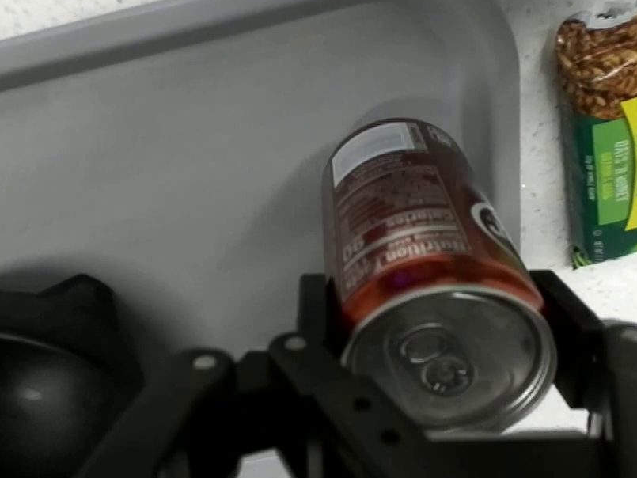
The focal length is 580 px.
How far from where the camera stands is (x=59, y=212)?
26.1cm

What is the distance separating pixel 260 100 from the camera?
0.779 feet

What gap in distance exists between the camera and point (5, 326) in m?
0.220

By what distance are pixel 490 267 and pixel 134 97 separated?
0.163m

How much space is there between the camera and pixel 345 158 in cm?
19.8

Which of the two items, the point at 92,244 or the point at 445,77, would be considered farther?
the point at 92,244

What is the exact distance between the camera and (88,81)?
0.228 meters

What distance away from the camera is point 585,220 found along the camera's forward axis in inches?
10.37

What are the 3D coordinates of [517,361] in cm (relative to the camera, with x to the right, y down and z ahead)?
(5.0, 3.1, 14.4)

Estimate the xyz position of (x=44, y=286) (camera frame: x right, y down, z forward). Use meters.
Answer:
(-0.134, 0.023, 0.284)

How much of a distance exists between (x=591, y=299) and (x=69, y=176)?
0.899 feet

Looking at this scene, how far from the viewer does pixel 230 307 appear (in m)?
0.300

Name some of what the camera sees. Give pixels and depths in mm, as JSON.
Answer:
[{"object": "red can", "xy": [400, 210], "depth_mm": 157}]

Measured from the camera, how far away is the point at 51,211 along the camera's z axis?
26.1cm

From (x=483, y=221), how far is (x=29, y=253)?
0.707ft

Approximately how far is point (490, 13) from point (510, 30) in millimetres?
11

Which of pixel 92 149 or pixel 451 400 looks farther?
pixel 92 149

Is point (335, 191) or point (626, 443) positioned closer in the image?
point (626, 443)
